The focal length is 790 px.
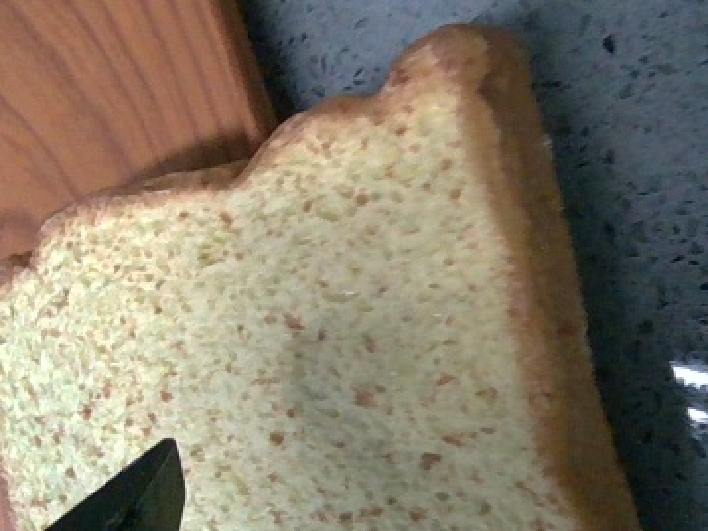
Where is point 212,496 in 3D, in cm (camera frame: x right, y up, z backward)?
(-2.4, -4.0, -13.6)

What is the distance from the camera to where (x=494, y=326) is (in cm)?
10.0

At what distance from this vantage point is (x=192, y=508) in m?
0.140

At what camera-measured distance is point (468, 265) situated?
0.329 ft

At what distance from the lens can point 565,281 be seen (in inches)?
4.09

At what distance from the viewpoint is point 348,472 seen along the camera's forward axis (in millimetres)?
118

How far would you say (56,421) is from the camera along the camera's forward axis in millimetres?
161

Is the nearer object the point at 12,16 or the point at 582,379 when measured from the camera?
the point at 582,379

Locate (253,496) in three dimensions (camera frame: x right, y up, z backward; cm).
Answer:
(-1.6, -3.8, -13.0)

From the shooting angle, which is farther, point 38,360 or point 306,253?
point 38,360

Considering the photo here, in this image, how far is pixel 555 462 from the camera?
0.098m

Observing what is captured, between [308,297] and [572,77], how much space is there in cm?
5.5

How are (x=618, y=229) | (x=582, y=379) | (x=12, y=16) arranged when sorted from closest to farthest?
(x=582, y=379), (x=618, y=229), (x=12, y=16)

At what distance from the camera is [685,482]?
0.124 meters

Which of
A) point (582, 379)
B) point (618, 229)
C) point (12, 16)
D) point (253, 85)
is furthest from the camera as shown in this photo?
point (12, 16)

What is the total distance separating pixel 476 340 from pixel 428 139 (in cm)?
2.7

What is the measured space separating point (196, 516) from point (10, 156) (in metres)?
0.100

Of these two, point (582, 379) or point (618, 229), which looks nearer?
point (582, 379)

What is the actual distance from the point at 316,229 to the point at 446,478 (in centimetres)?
3.9

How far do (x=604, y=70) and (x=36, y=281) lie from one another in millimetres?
112

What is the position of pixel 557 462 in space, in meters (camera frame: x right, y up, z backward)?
(0.026, -0.025, -0.098)

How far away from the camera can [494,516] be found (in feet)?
0.344

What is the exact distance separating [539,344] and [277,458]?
49 millimetres
